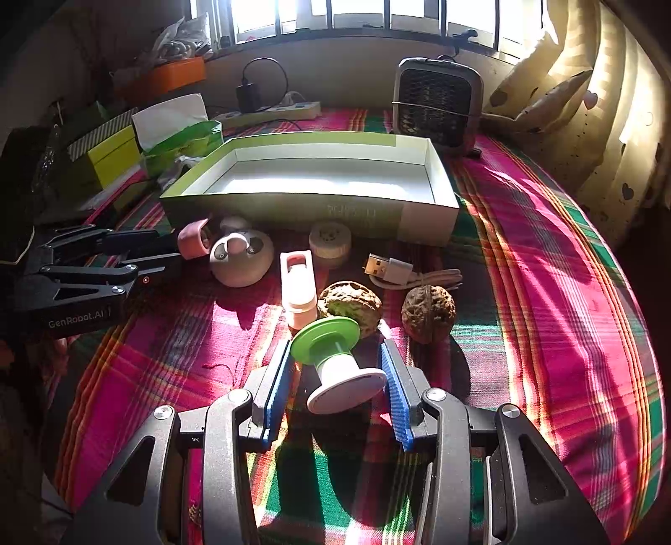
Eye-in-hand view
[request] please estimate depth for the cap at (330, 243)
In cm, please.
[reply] 15.7
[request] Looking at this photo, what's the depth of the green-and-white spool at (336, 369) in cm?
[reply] 9.5
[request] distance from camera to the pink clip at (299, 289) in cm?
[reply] 13.0
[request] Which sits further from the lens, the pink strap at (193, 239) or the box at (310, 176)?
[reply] box
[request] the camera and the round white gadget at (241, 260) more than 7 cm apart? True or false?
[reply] True.
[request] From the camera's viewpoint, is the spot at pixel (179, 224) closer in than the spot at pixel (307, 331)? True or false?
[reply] False.
